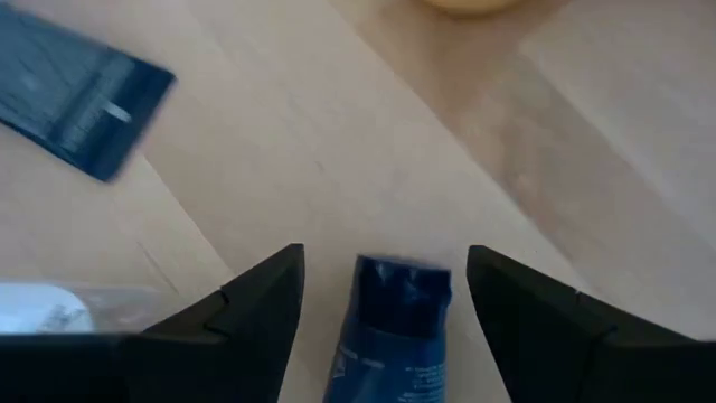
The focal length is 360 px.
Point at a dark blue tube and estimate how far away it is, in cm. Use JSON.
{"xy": [391, 325], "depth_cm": 9.6}
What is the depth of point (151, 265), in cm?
12.0
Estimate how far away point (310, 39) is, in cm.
14.2
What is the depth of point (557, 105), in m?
0.143
